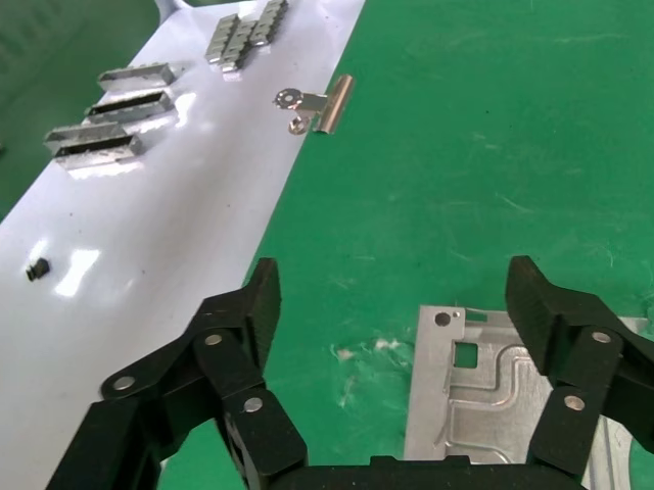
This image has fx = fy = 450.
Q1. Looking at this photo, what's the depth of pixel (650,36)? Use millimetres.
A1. About 343 millimeters.

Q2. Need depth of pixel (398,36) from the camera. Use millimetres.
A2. About 431 millimeters.

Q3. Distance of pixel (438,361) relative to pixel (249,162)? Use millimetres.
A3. About 439 millimeters.

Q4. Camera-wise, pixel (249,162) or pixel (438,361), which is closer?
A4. Pixel (438,361).

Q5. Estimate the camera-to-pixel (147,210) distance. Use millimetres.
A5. About 611 millimeters.

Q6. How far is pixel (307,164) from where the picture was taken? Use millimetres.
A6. About 364 millimeters.

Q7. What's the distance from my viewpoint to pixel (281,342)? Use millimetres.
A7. About 283 millimeters.

